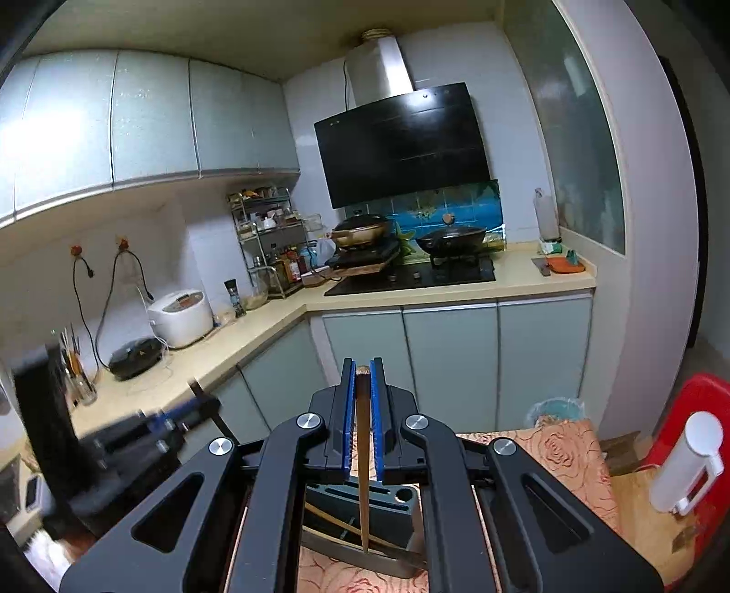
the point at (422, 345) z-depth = 1.083m
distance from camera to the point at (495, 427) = 1.094m
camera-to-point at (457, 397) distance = 1.110m
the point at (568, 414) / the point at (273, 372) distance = 1.209m
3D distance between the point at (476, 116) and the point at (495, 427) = 1.519m
